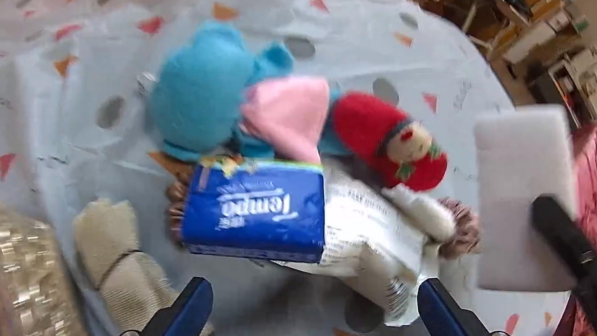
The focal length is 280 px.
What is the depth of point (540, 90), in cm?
153.8
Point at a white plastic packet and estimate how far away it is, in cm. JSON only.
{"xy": [373, 247], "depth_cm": 16.5}
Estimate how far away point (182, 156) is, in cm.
16.8
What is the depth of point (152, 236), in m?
0.156
